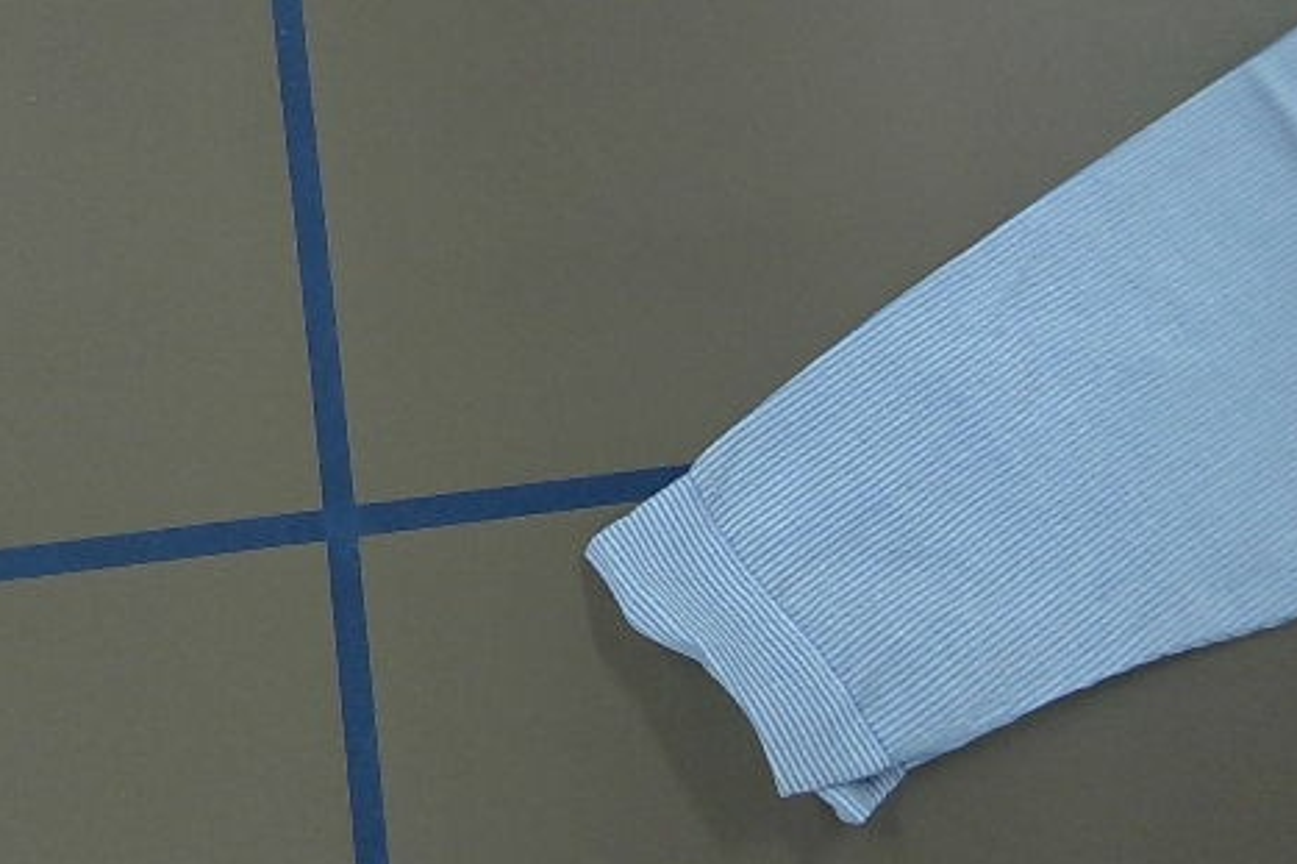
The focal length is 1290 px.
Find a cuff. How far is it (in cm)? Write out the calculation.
Pixel: (676, 582)
Opposite edges: (633, 512), (859, 821)
Apparent span = √((859 − 633)² + (821 − 512)²) = 383 px
Actual span ≈ 11.3 cm
Depth = focal length × actual span / apparent span = 1290 × 11.3 / 383 = 38.1 cm
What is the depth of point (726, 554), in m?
0.406
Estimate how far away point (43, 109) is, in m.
0.425
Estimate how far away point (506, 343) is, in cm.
41.9
